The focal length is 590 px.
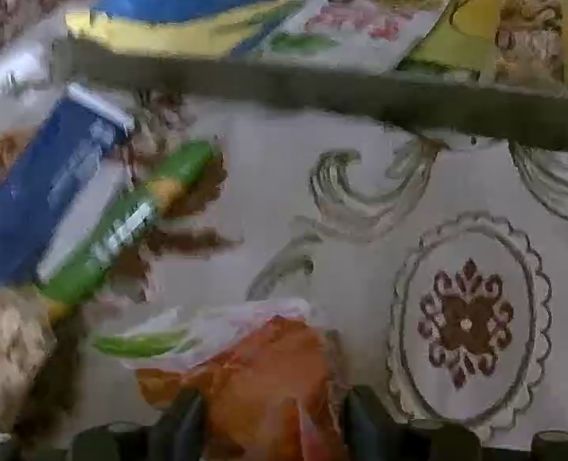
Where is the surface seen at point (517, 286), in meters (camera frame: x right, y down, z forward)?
(0.084, 0.019, 0.199)

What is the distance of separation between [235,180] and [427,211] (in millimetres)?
95

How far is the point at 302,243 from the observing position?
24.8 cm

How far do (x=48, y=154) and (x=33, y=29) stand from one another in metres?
0.18

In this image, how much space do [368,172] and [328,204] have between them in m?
0.02

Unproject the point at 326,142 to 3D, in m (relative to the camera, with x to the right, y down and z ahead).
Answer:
(0.020, -0.041, 0.274)

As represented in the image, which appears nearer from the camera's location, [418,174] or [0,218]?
[418,174]

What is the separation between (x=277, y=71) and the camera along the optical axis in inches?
11.79

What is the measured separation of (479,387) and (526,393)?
0.66 inches

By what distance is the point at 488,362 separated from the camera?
19.2 centimetres

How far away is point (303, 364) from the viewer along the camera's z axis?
0.443ft

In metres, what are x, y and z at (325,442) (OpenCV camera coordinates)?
(0.009, 0.047, 0.126)

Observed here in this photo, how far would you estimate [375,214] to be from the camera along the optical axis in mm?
242

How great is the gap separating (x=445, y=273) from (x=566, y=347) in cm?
5.3

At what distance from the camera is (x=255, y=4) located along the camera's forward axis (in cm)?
41.1

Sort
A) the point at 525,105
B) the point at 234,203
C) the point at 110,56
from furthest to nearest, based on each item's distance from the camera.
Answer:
the point at 110,56
the point at 234,203
the point at 525,105

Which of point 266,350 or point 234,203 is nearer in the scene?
point 266,350

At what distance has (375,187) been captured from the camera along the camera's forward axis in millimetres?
249

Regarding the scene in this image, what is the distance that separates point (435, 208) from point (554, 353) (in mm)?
74

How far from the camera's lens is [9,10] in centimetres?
48.5

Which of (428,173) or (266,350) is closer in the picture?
(266,350)

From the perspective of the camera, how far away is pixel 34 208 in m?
0.28

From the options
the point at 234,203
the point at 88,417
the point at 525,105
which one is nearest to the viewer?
the point at 88,417
